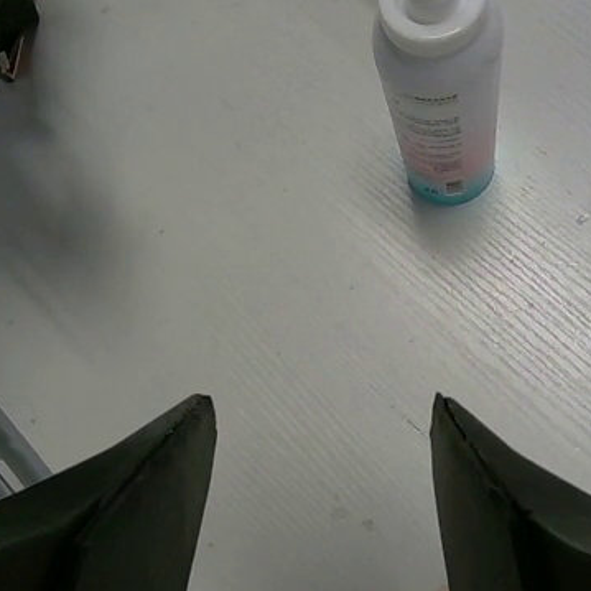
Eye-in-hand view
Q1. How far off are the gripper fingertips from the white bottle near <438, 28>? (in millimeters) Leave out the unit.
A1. 124

